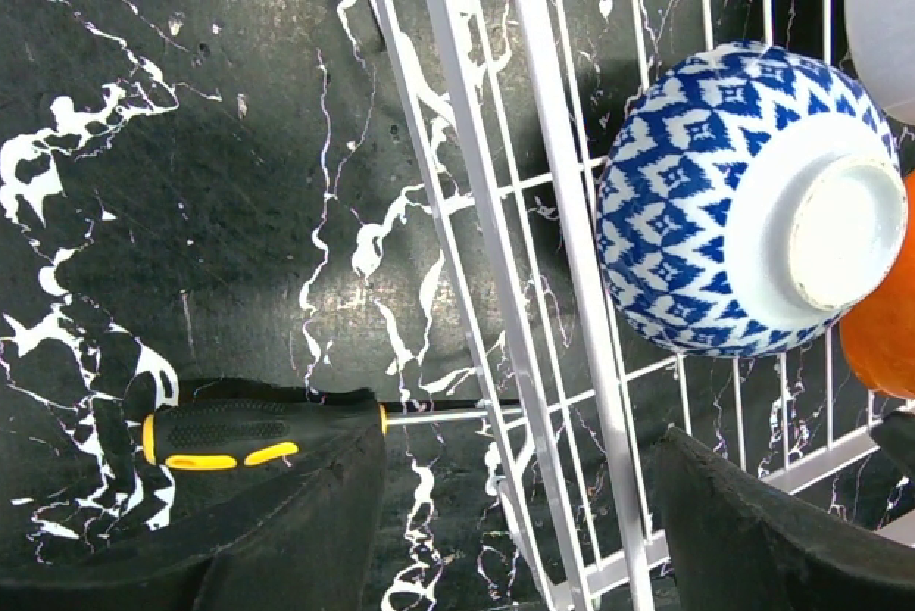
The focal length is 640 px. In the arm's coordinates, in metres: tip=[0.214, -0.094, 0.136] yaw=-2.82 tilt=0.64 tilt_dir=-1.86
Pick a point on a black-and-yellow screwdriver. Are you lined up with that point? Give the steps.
Black-and-yellow screwdriver: at (212, 435)
Going straight down, the gripper lands at: (402, 303)
Error right in the image ≈ -0.074 m
Error up in the image ≈ -0.033 m
Image right, in the arm's axes = (cos(yaw), sin(yaw)) = (cos(-2.82), sin(-2.82)) = (-0.949, -0.316)
Image up, in the arm's axes = (-sin(yaw), cos(yaw)) = (0.316, -0.949)
Move = error right * image right + error up * image up = -0.074 * (-0.949, -0.316) + (-0.033) * (0.316, -0.949) = (0.060, 0.055) m
Goal = tip + move = (0.214, -0.094) + (0.060, 0.055) = (0.274, -0.039) m
Length of the move = sqrt(0.060^2 + 0.055^2) = 0.081 m
Lined up (within 0.02 m)? 0.081 >= 0.02, so no
